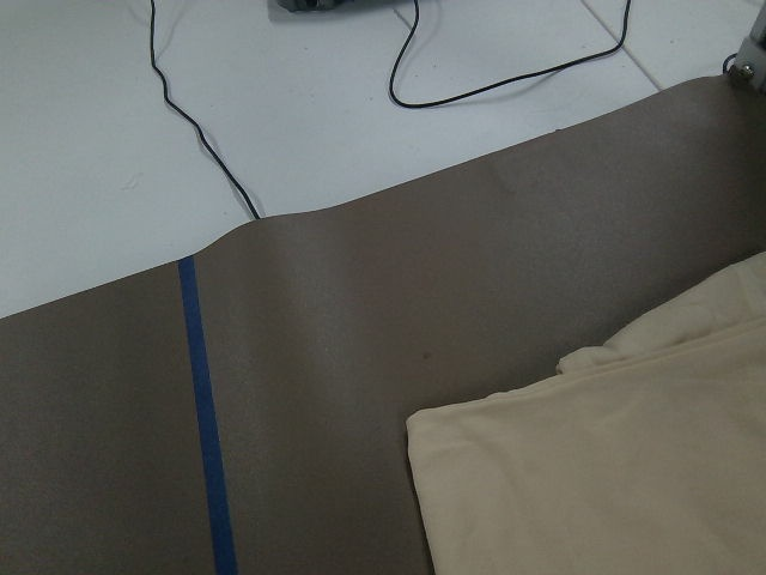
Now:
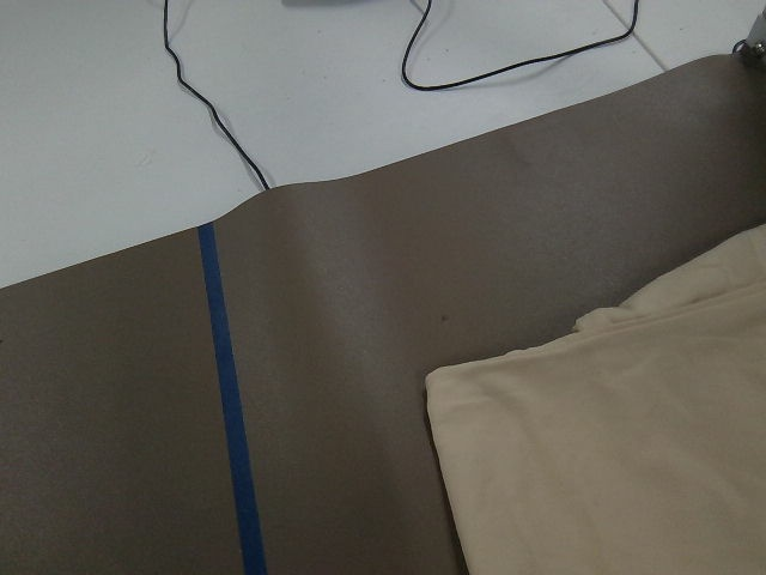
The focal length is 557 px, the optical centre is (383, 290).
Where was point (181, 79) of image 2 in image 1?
[167, 99]
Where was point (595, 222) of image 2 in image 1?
[580, 254]
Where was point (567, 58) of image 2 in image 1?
[557, 73]
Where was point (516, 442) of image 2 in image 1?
[498, 489]
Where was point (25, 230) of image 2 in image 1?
[12, 256]
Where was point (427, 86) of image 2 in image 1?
[416, 104]
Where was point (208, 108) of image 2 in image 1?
[195, 129]
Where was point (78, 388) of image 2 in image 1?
[56, 431]
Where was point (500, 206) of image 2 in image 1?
[484, 238]
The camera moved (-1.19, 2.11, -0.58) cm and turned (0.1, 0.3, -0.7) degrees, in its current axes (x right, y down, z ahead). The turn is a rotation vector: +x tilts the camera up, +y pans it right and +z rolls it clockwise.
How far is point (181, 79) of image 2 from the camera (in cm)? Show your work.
In image 1: (167, 99)
Lens distortion: small
With the camera's turn undone = (167, 99) rotated by (-0.1, -0.3, 0.7) degrees = (166, 97)
Shift in y = 97 − 79 = 18 px
Pixels from centre = 97 − 290 = -193 px
Depth = (focal length × move down − pixels from centre × move ahead) ÷ shift = (557 × 2.11 − (-193) × (-0.58)) ÷ 18 = (1175.27 − 111.94) ÷ 18 = 1063.33 ÷ 18 = 59.1 cm
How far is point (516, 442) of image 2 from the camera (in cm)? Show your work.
In image 1: (498, 489)
Lens distortion: small
With the camera's turn undone = (498, 489) rotated by (-0.1, -0.3, 0.7) degrees = (493, 491)
Shift in y = 491 − 442 = 49 px
Pixels from centre = 491 − 290 = 201 px
Depth = (focal length × move down − pixels from centre × move ahead) ÷ shift = (557 × 2.11 − 201 × (-0.58)) ÷ 49 = (1175.27 − (-116.58)) ÷ 49 = 1291.85 ÷ 49 = 26.4 cm
